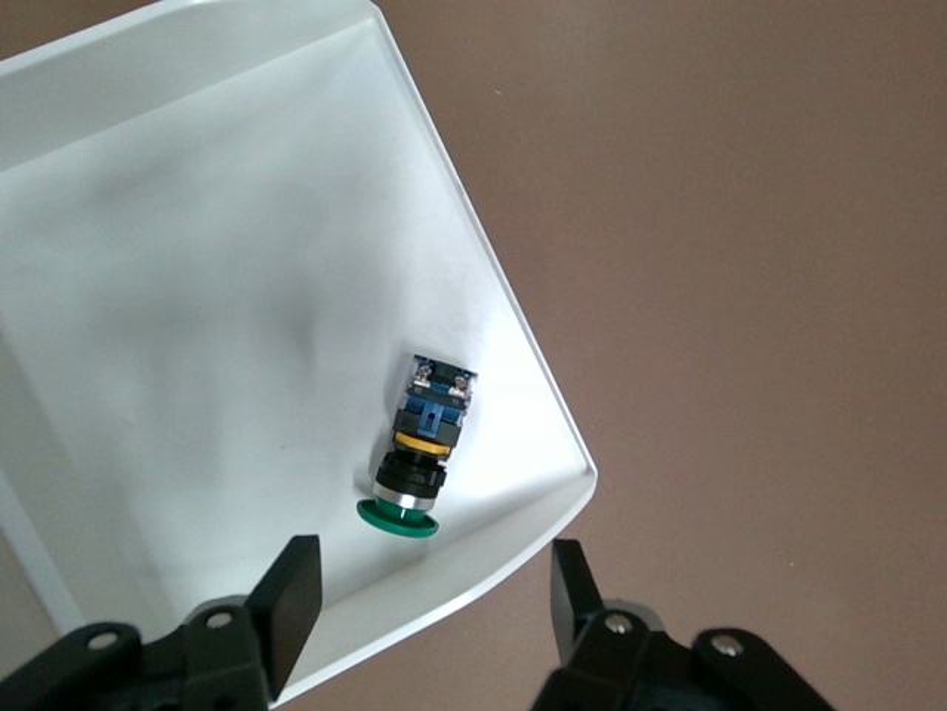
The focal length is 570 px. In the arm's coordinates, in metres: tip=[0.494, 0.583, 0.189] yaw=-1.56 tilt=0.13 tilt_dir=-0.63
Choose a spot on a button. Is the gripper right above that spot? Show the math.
Button: pixel (422, 445)
Where the gripper would land: (434, 482)
Offset right in the picture ~ -0.006 m
Offset up in the picture ~ 0.018 m
Picture right, in the arm's axes = (cos(yaw), sin(yaw)) = (cos(-1.56), sin(-1.56)) = (0.011, -1.000)
Picture up, in the arm's axes = (-sin(yaw), cos(yaw)) = (1.000, 0.011)
Move = offset right * picture right + offset up * picture up = -0.006 * (0.011, -1.000) + 0.018 * (1.000, 0.011) = (0.018, 0.006) m
Target = tip + move = (0.494, 0.583) + (0.018, 0.006) = (0.512, 0.589) m
Distance to move = sqrt(0.018**2 + 0.006**2) = 0.019 m
Lined up (within 0.02 m)? 0.019 < 0.02, so yes
